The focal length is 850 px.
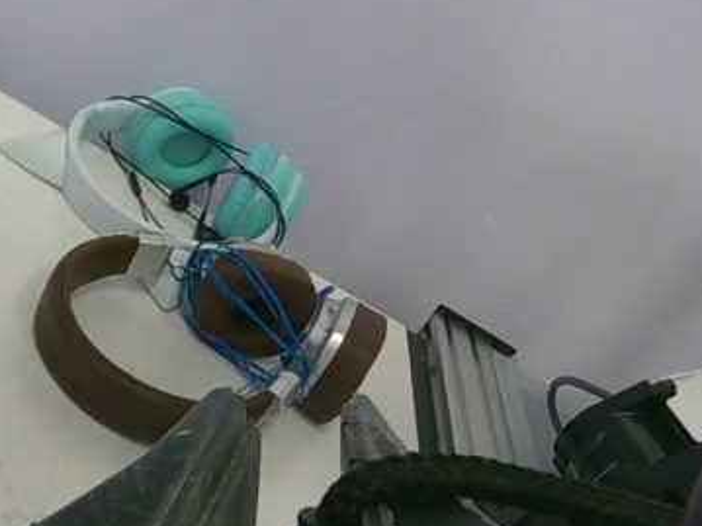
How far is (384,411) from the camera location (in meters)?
0.620

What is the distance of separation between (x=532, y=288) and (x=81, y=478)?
0.508 metres

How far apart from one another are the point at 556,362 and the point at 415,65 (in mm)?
330

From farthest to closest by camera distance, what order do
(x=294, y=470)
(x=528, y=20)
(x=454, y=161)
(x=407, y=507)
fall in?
(x=454, y=161), (x=528, y=20), (x=294, y=470), (x=407, y=507)

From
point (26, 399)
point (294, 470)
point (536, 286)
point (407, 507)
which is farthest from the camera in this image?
point (536, 286)

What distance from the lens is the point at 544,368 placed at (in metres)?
0.846

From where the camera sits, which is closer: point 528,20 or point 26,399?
point 26,399

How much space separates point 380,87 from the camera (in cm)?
71.6

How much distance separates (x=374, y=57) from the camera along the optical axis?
70.5cm

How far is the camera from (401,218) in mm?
770

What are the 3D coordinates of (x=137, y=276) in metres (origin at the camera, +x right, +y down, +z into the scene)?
(-0.143, 0.009, 0.562)

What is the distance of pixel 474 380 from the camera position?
0.751m

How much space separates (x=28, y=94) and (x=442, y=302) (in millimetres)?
414

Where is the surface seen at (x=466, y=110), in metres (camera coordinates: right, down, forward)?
(0.096, -0.127, 0.725)

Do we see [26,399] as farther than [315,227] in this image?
No

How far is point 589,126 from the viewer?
2.396 ft

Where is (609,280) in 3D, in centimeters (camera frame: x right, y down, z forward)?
(24.0, 1.7, 80.0)

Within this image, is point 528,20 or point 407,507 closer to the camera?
point 407,507

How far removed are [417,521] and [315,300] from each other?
18.27 inches

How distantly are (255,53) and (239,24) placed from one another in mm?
26

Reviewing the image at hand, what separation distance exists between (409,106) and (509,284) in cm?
19.8

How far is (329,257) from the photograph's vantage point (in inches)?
30.96

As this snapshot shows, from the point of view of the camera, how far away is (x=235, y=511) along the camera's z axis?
11.4 centimetres
